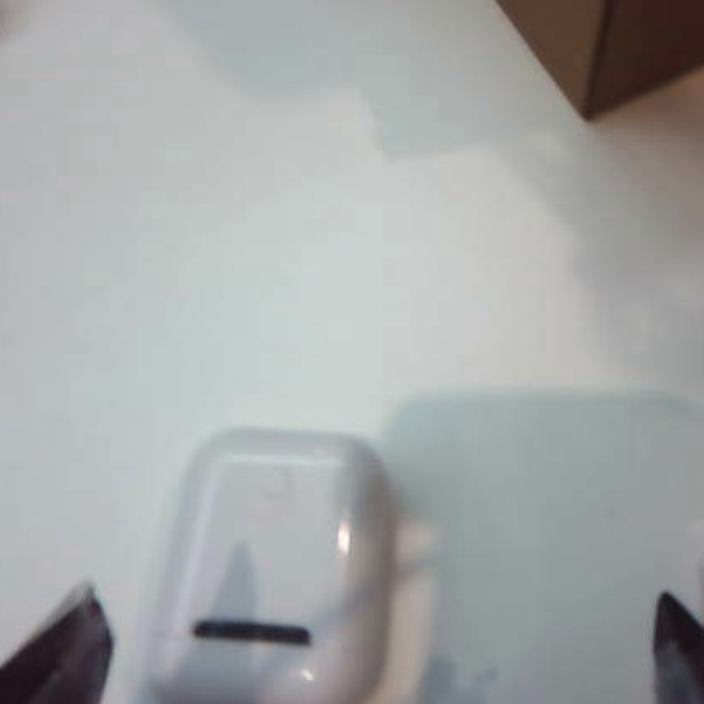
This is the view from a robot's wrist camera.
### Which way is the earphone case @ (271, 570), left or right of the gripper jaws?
left

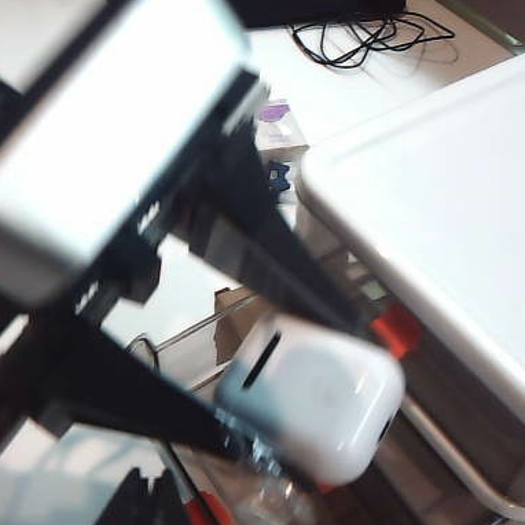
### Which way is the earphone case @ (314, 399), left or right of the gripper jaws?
right

